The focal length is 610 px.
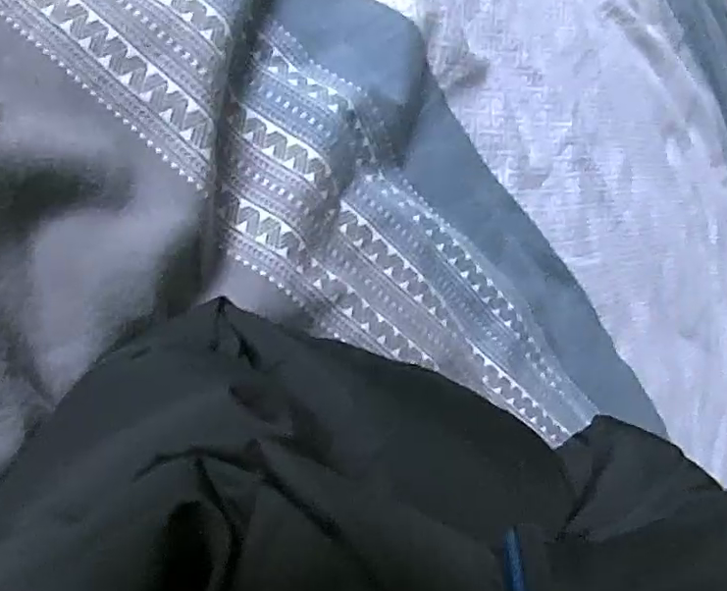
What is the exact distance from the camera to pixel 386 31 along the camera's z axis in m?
0.207

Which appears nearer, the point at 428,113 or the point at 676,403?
the point at 428,113

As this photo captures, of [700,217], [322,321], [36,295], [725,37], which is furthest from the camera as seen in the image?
[725,37]

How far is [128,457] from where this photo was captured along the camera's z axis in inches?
4.31

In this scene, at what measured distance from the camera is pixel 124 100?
0.142m

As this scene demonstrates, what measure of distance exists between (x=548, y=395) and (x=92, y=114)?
221 millimetres

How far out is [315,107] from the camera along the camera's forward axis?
0.608 feet

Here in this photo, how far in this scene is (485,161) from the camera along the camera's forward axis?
24.6 cm

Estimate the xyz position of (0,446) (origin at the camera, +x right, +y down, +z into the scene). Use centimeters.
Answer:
(-8.5, 3.0, 11.7)

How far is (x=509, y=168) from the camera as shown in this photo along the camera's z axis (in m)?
0.257

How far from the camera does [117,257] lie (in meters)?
0.141

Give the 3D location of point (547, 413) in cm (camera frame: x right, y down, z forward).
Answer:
(8.5, 5.4, 26.5)

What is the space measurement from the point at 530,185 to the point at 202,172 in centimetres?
16.4

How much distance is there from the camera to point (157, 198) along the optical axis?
0.485ft

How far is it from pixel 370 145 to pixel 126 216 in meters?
0.090

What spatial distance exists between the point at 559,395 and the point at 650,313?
0.399ft

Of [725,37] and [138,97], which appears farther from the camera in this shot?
[725,37]

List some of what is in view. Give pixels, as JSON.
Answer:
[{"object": "unlabelled black jacket", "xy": [297, 511]}]
